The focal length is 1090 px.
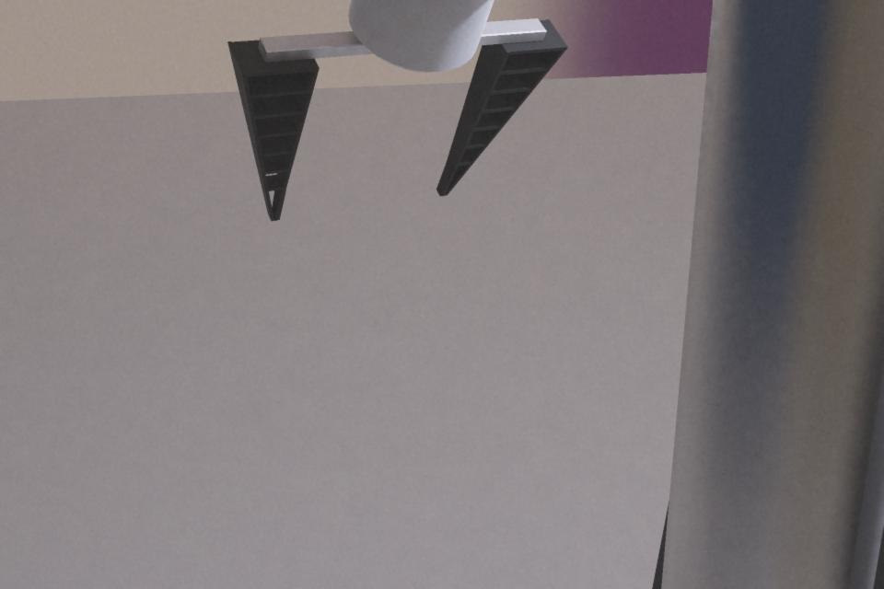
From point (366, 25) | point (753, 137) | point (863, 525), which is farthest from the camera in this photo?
point (366, 25)

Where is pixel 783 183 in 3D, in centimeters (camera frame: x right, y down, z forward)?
(6.6, -2.1, 21.1)

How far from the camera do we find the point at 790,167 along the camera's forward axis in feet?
0.69

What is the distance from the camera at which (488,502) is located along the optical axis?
2337 mm

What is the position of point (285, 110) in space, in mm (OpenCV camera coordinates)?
(-65, -77, 456)

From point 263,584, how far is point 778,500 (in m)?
1.96

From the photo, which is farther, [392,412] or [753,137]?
[392,412]

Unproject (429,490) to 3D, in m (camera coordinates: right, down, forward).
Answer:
(-0.027, 0.424, 2.360)

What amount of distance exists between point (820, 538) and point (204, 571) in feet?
6.57

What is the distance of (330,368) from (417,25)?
7.842 ft

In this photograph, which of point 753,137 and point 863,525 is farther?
point 863,525

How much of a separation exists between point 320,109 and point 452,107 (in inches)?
22.48

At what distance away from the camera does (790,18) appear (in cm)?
20.2

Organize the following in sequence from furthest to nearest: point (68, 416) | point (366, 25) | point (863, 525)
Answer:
point (68, 416), point (366, 25), point (863, 525)

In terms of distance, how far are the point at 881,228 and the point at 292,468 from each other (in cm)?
226.4

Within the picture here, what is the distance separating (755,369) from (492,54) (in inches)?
11.59

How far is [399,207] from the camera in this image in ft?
12.21

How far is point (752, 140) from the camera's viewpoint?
8.37 inches

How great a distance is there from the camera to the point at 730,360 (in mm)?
229

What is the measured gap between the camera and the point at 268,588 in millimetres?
2070

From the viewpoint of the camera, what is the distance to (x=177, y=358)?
2.78 metres

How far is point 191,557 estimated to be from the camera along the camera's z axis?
213.4cm
